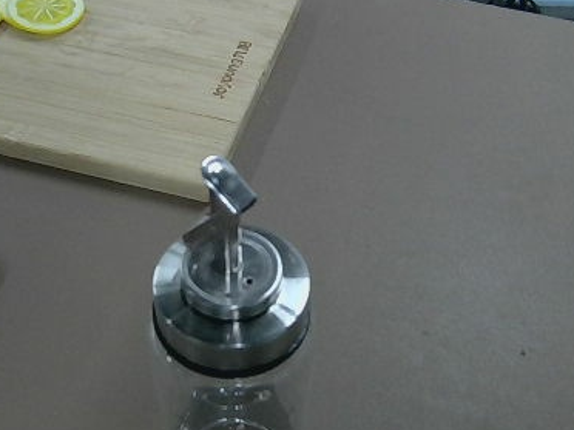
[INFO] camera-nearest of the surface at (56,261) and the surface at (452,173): surface at (56,261)
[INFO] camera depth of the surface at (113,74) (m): 0.523
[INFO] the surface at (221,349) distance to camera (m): 0.211
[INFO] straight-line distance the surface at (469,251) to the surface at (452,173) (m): 0.068
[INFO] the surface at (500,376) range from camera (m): 0.392
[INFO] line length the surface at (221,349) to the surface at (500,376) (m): 0.231
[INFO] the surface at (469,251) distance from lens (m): 0.449
